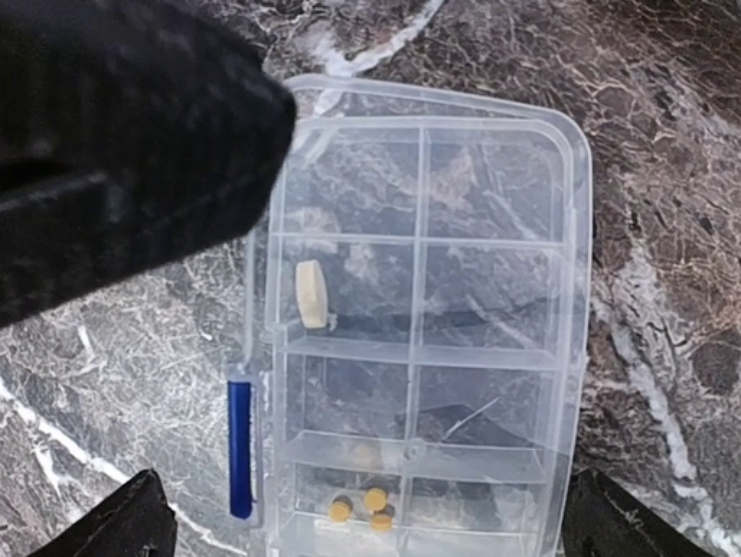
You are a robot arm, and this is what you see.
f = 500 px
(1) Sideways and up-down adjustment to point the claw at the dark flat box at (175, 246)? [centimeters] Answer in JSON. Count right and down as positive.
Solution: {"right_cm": null, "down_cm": null}
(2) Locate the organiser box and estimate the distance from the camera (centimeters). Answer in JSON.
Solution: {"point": [417, 354], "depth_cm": 11.7}
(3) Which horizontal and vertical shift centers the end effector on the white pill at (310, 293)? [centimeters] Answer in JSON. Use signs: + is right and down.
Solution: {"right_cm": -1.5, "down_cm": -2.5}
